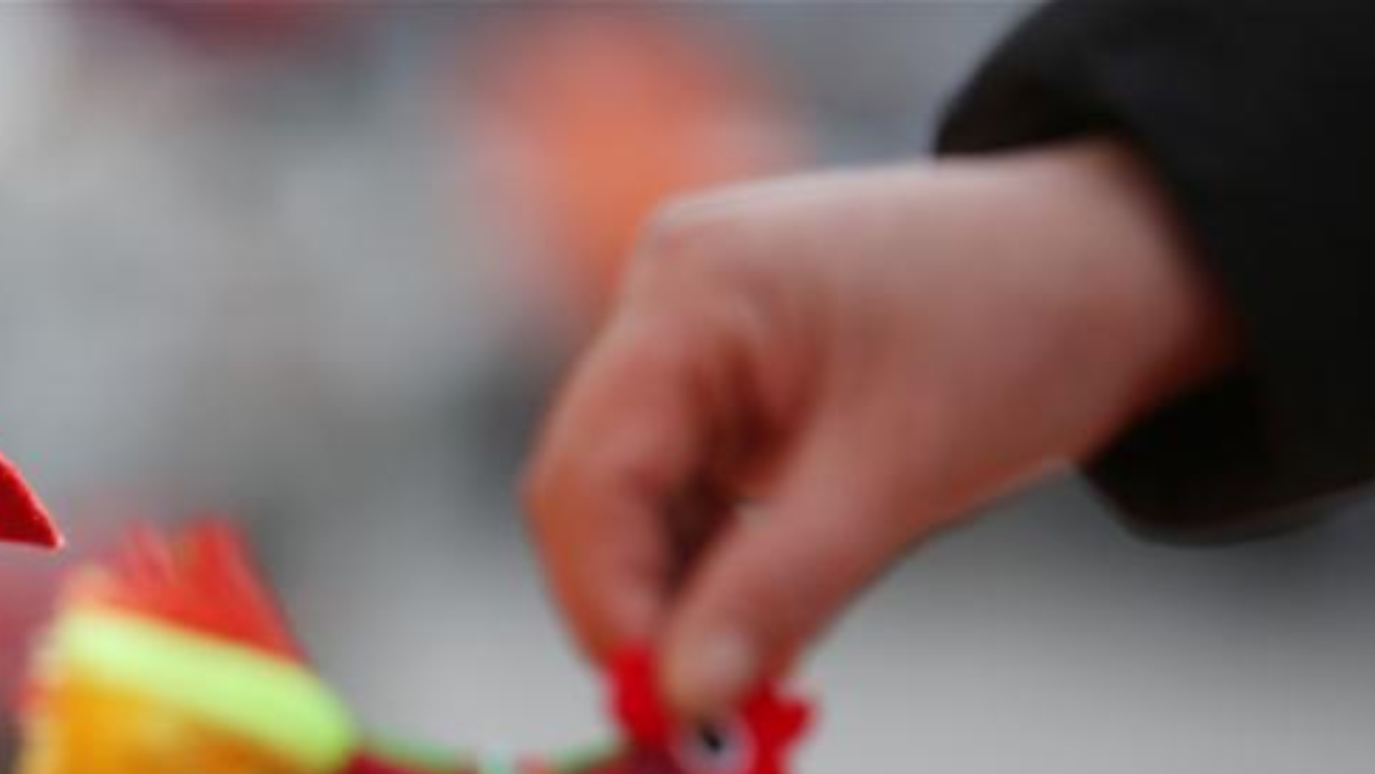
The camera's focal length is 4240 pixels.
Q1. What's the z-distance of the yellow tassel at [162, 741] from the camera?
A1. 51.2 centimeters

